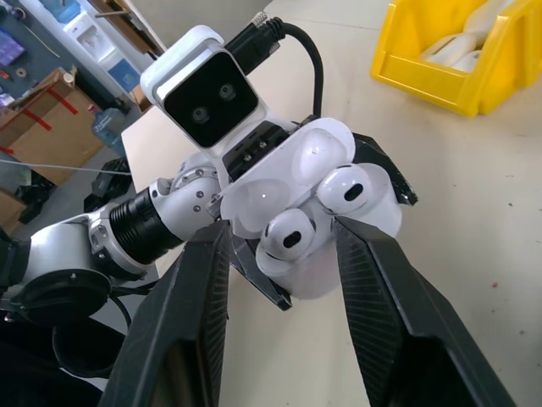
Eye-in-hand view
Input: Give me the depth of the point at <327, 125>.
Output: 0.130 m
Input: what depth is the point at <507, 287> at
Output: 0.191 m
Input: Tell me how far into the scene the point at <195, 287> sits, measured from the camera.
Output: 0.065 m
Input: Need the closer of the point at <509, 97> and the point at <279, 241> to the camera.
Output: the point at <279, 241>
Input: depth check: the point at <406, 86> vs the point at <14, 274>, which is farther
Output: the point at <406, 86>
